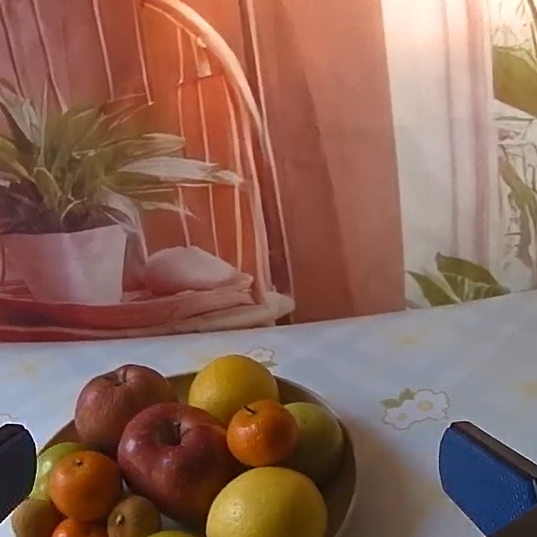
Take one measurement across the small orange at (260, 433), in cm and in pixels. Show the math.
Actual size ≈ 3.5 cm
Edges: (227, 442), (297, 425)
Size in pixels = √((297 − 227)² + (442 − 425)²) = 72 px
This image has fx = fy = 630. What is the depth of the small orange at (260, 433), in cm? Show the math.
Depth = focal length × actual size / size in pixels = 630 × 3.5 / 72 = 30.6 cm
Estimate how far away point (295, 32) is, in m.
0.483
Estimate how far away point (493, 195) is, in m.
0.535
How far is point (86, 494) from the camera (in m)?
0.290
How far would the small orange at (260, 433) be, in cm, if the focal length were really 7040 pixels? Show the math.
Depth = focal length × actual size / size in pixels = 7040 × 3.5 / 72 = 342.2 cm
